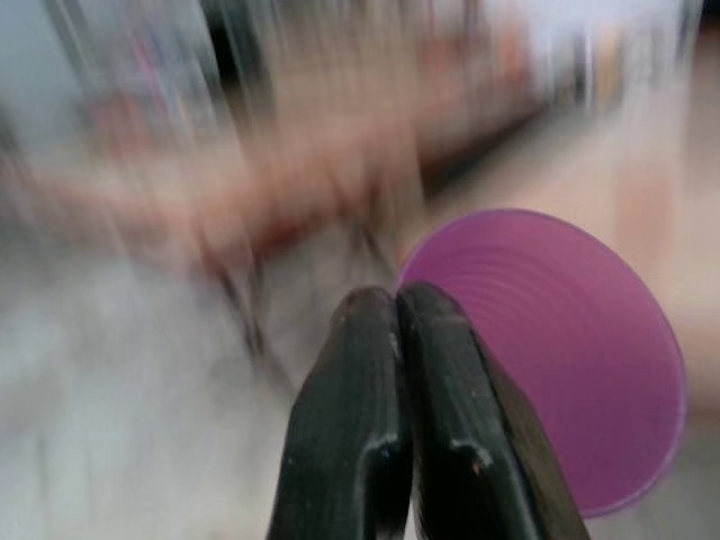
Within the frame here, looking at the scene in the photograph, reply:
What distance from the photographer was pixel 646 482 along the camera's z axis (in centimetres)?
10.4

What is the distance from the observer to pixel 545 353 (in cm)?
13.2

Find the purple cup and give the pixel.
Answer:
[574,371]

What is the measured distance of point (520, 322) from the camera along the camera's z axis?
0.445 ft

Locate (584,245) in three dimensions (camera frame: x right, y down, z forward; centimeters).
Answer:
(6.4, -0.7, 13.1)

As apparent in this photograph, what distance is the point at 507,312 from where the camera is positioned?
137 millimetres

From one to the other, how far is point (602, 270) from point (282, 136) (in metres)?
0.79

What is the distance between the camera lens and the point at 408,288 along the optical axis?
3.64 inches

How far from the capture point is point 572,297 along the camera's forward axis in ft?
0.42

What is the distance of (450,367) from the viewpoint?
65 mm

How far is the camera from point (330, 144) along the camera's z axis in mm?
827

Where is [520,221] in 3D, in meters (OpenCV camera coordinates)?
(0.046, -0.014, 0.132)
